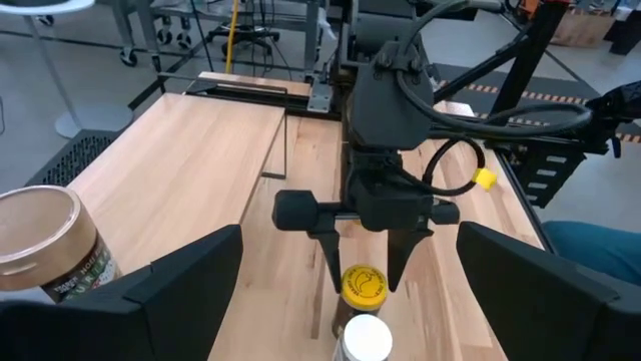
> Which way must you shift to be aligned with the white-lidded jar located at (364, 345): left or right?
right
> Lateral offset direction of the yellow-lidded jar located at (364, 292) relative to the TCP: left or right?
right
> How far does the camera sit from the white-lidded jar located at (364, 345)?
29.2 cm
> The yellow-lidded jar located at (364, 292): does the gripper go up or down in its camera picture to point straight at it?
down
> In the hand cam, gripper up or down to aim squarely at the white-lidded jar located at (364, 345)?
down
> Depth of the yellow-lidded jar located at (364, 292) from the viewer?
33.1 cm
